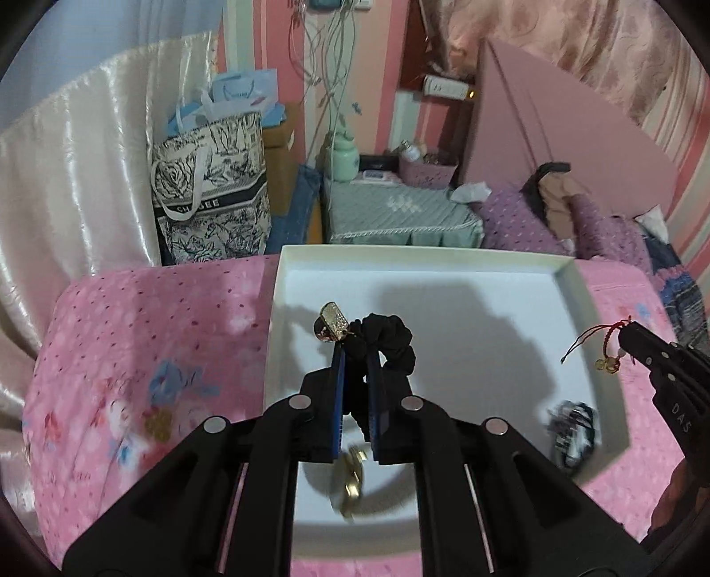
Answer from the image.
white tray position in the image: (284, 284)
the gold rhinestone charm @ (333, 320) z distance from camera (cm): 12.4
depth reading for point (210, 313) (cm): 21.0
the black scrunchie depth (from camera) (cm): 11.7
